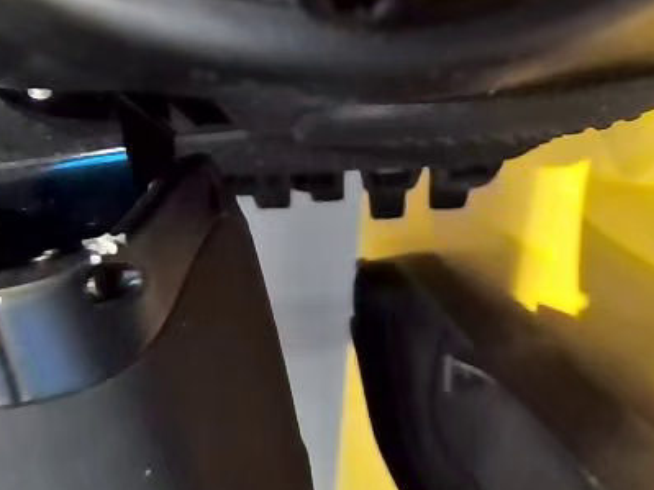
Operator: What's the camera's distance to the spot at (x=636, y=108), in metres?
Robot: It's 0.068m away.
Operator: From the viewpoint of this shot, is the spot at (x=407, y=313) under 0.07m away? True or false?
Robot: false
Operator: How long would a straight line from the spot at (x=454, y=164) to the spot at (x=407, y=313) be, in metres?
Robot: Roughly 0.057m.
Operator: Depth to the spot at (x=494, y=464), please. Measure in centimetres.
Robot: 11.8cm from the camera.
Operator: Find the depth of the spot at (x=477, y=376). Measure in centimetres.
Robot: That's 11.5cm.
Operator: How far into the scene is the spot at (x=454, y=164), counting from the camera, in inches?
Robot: That's 3.5in.
